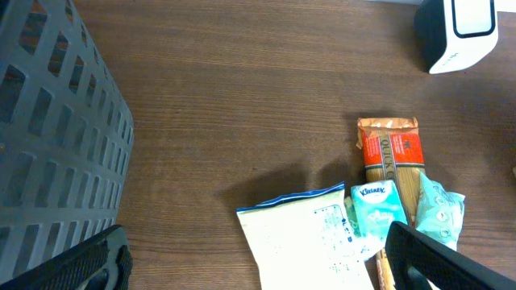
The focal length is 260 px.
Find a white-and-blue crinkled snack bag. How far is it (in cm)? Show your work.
Pixel: (439, 217)
Endpoints: (417, 209), (464, 213)
Size in the image = √((464 - 417)² + (213 - 209)²) = 47 px
Actual size ≈ 5.6 cm
Depth = focal length × actual size / size in the image = 260 × 5.6 / 47 = 31.0 cm
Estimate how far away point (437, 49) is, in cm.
40.8
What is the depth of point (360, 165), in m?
0.386
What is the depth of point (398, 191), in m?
0.343
